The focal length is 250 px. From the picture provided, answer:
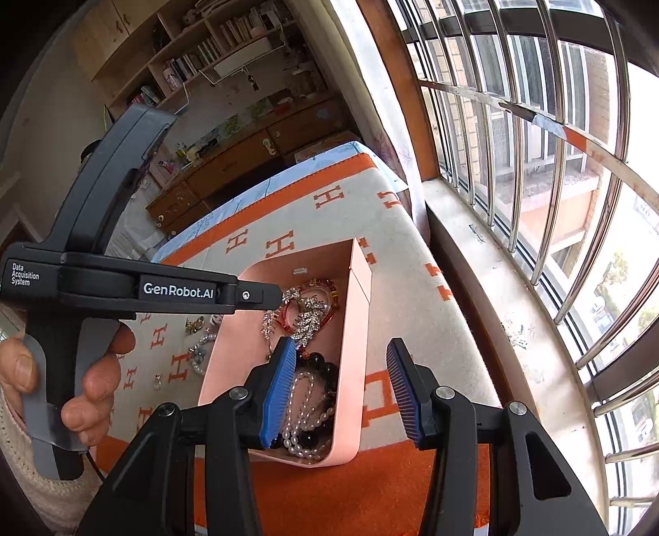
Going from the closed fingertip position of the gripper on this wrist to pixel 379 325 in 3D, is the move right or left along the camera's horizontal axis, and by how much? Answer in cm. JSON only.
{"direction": "right", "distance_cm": 3.2}

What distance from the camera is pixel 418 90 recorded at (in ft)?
2.106

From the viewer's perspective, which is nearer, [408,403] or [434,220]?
[408,403]

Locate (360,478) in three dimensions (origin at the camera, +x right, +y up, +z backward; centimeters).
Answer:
(1.4, -13.7, -13.9)

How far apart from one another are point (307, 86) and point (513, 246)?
1190 mm

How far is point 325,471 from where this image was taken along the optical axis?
0.149 metres

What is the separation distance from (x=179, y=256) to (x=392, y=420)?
0.571 metres

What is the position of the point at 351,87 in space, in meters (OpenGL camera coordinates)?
(0.030, 0.533, -0.535)

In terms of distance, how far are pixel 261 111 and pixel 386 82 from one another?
1.146 meters

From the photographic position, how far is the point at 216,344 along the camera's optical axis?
207 millimetres

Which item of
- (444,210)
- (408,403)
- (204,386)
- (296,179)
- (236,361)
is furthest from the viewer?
(444,210)

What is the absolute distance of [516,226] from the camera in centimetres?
49.9

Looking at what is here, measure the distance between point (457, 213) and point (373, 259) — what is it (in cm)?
64.4

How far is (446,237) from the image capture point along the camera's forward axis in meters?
0.757

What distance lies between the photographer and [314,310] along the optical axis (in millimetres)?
230

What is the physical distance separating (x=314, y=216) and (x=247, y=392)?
31.3 cm

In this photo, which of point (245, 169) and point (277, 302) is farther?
point (245, 169)

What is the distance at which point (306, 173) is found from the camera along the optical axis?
1.582 ft

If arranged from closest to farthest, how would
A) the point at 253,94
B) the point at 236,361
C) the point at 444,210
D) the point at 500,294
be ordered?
the point at 236,361 → the point at 500,294 → the point at 444,210 → the point at 253,94

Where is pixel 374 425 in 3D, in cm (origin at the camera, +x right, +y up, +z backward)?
(2.4, -10.3, -16.2)

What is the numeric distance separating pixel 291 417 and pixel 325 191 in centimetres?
33.6

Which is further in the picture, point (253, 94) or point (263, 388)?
point (253, 94)

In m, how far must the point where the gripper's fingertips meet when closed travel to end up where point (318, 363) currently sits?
0.076

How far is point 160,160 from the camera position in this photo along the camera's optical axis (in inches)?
47.57

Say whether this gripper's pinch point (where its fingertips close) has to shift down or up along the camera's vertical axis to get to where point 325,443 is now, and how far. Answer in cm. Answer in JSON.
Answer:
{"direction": "down", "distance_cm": 8.1}

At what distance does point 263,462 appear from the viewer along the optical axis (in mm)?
168

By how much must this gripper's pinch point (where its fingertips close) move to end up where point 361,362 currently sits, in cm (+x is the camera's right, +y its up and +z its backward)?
(1.4, -2.3, -5.4)
